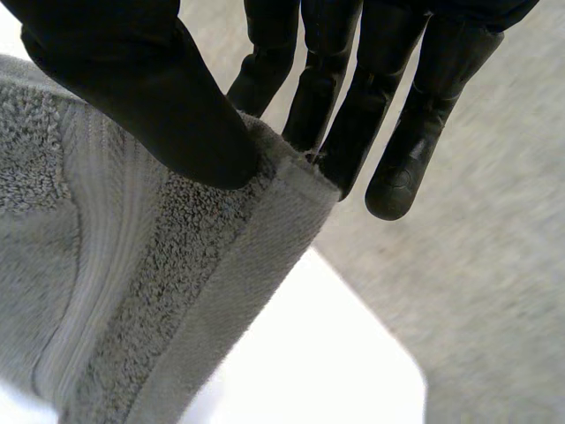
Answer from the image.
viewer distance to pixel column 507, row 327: 24 inches
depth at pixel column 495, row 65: 21 inches
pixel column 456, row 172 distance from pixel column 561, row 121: 6 inches
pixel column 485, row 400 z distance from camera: 25 inches
